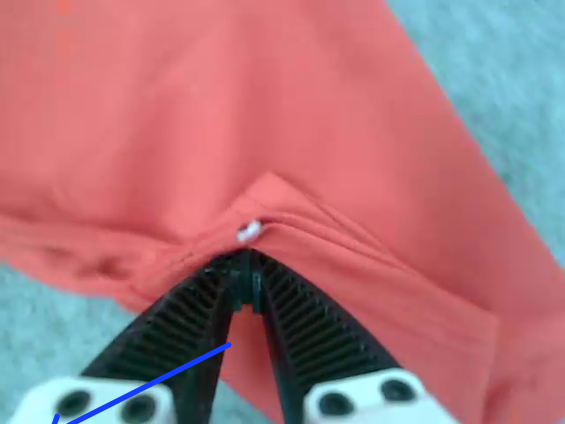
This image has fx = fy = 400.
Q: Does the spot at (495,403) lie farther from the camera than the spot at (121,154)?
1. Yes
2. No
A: 1. Yes
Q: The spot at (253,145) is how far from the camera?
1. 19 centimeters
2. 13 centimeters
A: 2. 13 centimeters
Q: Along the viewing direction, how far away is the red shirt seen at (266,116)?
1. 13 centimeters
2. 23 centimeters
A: 1. 13 centimeters
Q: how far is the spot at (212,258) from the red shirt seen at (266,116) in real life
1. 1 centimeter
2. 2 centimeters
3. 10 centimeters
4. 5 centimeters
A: 4. 5 centimeters
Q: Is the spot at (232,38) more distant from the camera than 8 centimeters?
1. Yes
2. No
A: 1. Yes
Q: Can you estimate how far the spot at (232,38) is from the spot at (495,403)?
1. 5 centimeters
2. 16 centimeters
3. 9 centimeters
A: 2. 16 centimeters
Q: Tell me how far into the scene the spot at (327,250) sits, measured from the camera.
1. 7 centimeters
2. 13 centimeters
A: 2. 13 centimeters
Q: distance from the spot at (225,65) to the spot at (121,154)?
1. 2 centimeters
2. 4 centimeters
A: 2. 4 centimeters
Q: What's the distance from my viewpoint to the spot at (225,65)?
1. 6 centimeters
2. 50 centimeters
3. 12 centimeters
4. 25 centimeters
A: 3. 12 centimeters
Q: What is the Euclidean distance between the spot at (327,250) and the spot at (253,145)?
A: 4 centimeters
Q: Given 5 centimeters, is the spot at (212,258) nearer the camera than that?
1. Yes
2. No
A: 2. No
